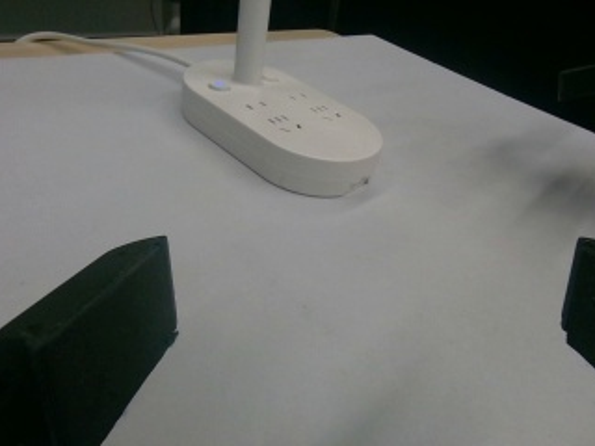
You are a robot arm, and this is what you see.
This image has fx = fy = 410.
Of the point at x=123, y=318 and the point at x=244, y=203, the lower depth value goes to the point at x=123, y=318.
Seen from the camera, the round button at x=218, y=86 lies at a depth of 0.31 meters.
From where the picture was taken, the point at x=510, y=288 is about 0.24 meters away.
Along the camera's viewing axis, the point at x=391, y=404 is 0.17 meters out.
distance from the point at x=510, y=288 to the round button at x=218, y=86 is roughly 0.25 meters
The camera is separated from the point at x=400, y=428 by 0.16 meters.
